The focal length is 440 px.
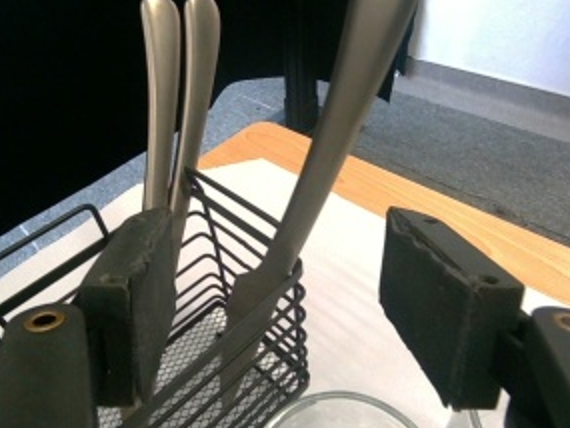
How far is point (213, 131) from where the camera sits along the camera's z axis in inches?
64.29

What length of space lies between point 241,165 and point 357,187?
0.115 m

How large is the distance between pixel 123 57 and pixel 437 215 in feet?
3.108

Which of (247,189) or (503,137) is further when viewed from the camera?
(503,137)

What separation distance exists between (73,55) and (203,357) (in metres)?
1.026

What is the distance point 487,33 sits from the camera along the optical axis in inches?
61.93

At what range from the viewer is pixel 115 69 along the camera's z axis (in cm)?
106.0

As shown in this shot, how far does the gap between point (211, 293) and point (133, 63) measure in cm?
96.6

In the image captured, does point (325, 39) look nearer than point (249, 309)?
No

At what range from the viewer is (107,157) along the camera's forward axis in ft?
3.800

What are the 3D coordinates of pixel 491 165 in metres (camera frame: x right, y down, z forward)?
(0.630, -0.151, 1.409)

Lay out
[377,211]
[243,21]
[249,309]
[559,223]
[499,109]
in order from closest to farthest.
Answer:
1. [249,309]
2. [377,211]
3. [559,223]
4. [243,21]
5. [499,109]

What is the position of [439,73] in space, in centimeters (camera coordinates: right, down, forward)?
(59.3, -54.9, 175.6)

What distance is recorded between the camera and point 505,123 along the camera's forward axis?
1.560 metres

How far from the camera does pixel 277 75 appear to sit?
1499mm

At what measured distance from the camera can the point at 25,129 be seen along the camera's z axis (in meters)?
0.951

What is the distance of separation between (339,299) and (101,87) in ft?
3.191

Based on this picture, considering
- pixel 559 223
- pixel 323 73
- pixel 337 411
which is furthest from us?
pixel 323 73

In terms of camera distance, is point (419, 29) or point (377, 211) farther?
point (419, 29)

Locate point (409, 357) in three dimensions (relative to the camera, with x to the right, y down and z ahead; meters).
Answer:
(0.076, 0.089, 0.278)

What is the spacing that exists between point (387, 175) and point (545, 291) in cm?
16.7

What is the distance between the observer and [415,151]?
1487 mm

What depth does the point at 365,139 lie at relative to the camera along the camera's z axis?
5.104 ft
